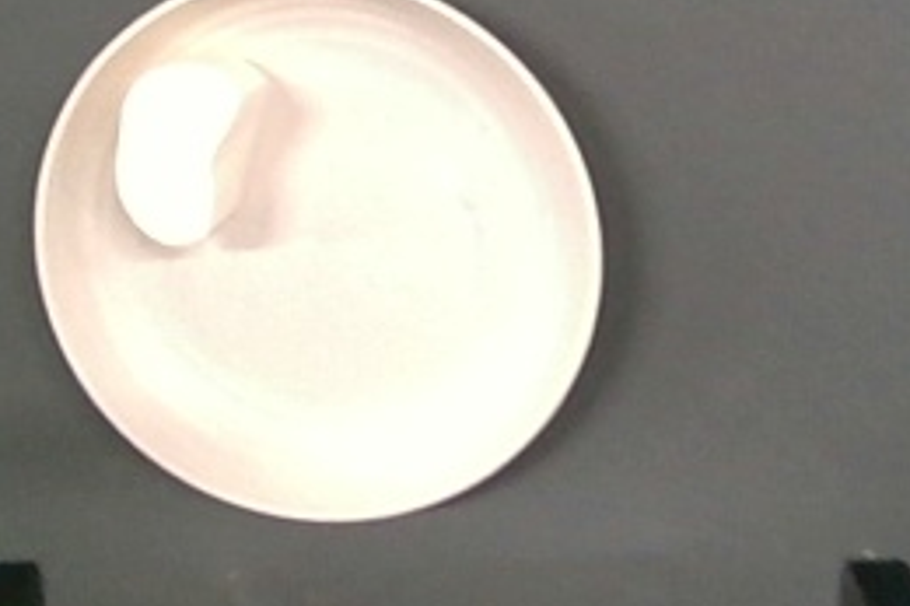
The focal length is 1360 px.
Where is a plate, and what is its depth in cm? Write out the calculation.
Location: (369, 338)
Edge pixels: (36, 245), (600, 245)
Size in pixels = 600 - 36 = 564 px
Actual size ≈ 19.6 cm
Depth = focal length × actual size / size in pixels = 1360 × 19.6 / 564 = 47.3 cm
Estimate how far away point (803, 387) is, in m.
0.487
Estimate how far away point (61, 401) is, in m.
0.506
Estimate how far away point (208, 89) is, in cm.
44.0
